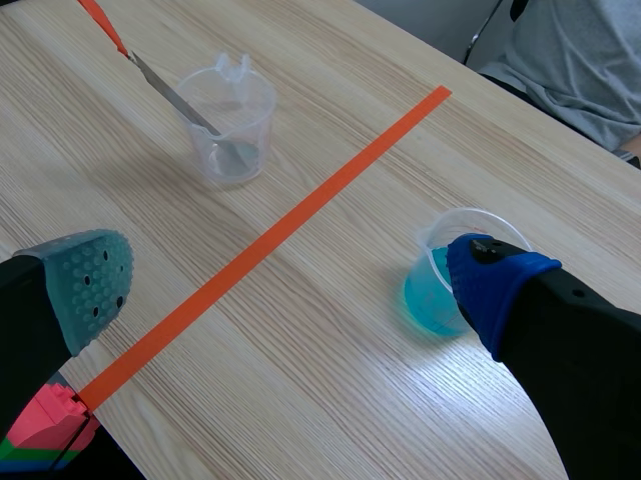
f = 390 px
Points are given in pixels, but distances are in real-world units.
The vector from the point at column 169, row 448 to the point at column 485, row 163 has a length of 44.0 cm.
Looking through the camera, the point at column 485, row 163 is about 47.5 cm away.
The point at column 600, row 67 appears at a camera distance of 67.1 cm.
How much farther the point at column 539, row 75 is than the point at column 201, row 303 from the camera: 38.2 cm.
